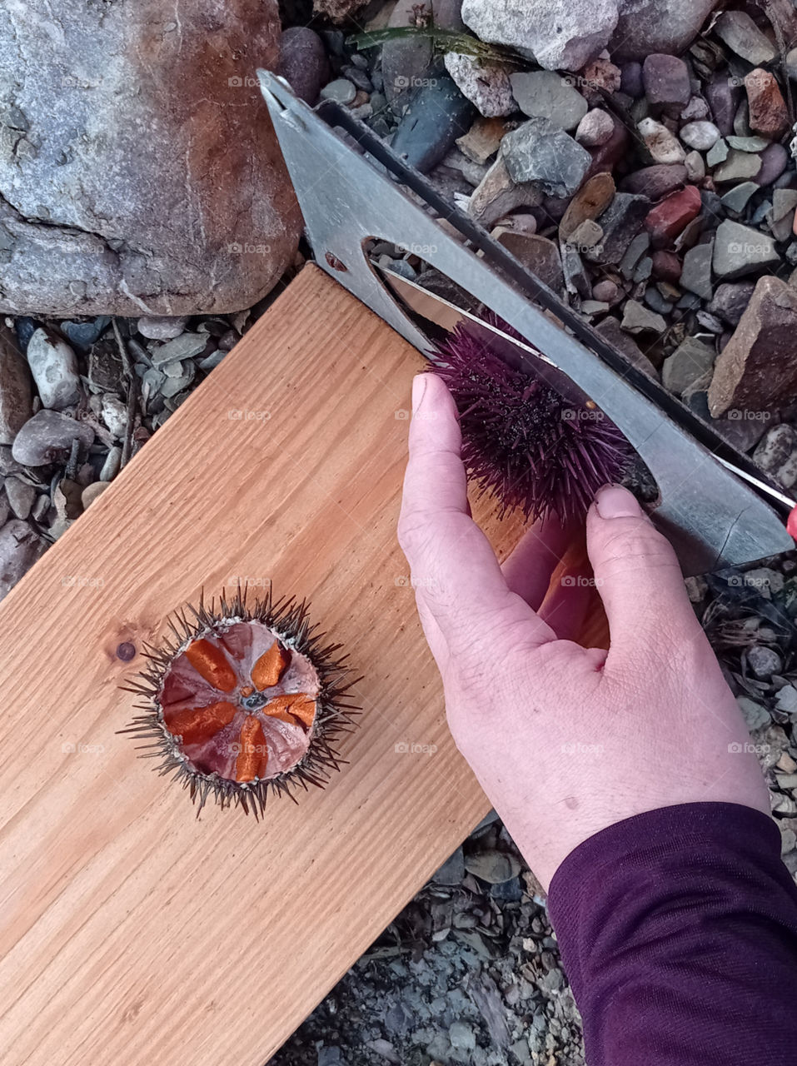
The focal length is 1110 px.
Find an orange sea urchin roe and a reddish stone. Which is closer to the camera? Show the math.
Orange sea urchin roe: at (201, 722), depth ≈ 41.9 cm
Reddish stone: at (766, 105), depth ≈ 47.0 cm
Compare the depths: 41.9 < 47.0
Closer: orange sea urchin roe
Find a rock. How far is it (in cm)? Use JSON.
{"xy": [431, 122], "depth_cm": 47.5}
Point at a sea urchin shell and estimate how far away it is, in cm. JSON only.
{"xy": [245, 701], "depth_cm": 42.8}
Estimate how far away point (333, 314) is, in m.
0.438
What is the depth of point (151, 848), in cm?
42.1
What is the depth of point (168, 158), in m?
0.417
